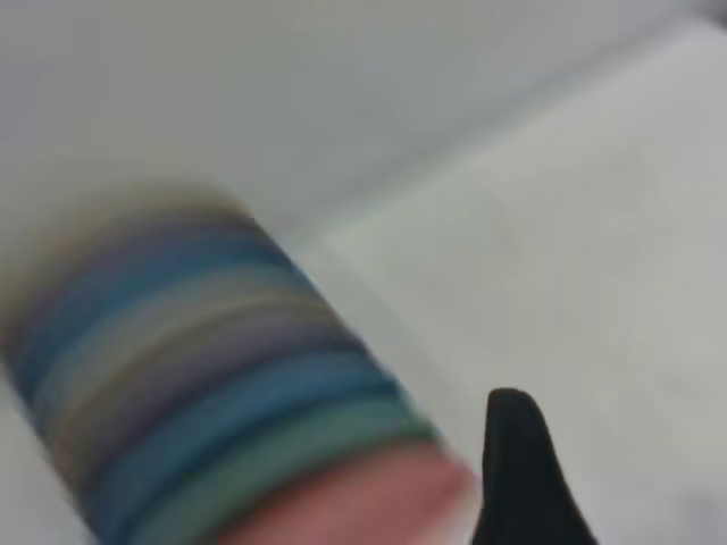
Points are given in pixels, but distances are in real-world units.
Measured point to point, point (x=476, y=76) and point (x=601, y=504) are 15.2 inches apart.
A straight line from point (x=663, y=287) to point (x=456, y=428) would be 9.1 inches long.
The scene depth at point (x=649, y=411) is 21.6 inches.
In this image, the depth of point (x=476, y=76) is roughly 25.5 inches.
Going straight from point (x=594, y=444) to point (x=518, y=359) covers 3.4 inches.
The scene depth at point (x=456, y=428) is 21.1 inches.
